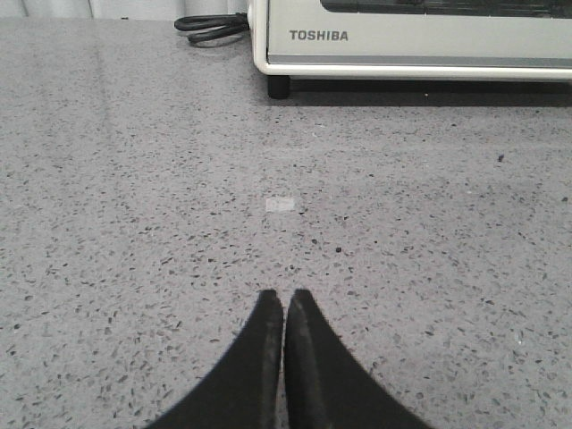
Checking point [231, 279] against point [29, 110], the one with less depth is point [231, 279].
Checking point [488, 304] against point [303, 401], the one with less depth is point [303, 401].
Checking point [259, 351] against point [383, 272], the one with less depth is point [259, 351].
